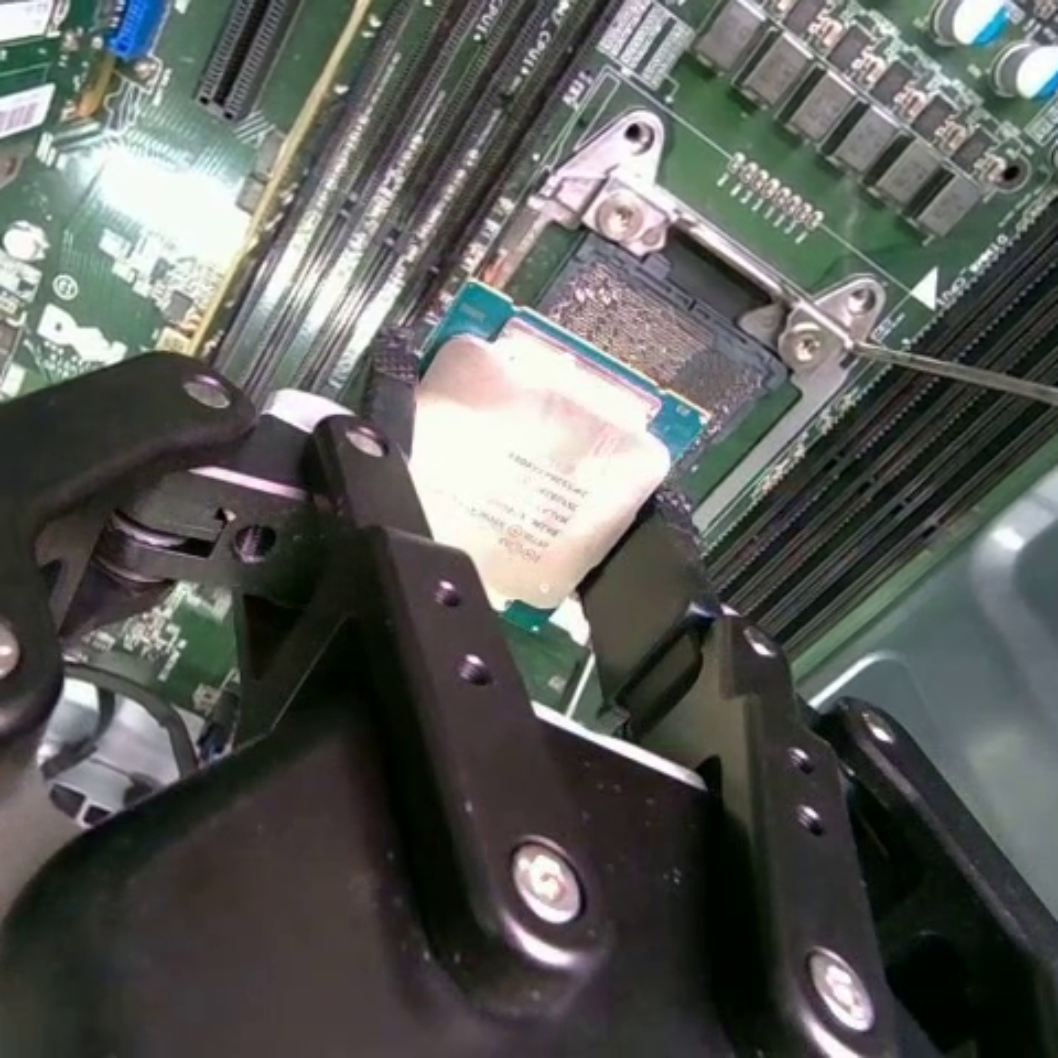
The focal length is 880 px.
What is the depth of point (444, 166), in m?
0.164
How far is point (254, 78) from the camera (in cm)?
15.1
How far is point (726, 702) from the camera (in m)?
0.105
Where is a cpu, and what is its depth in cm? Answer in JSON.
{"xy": [543, 468], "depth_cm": 14.3}
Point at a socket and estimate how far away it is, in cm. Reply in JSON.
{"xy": [668, 311], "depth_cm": 17.5}
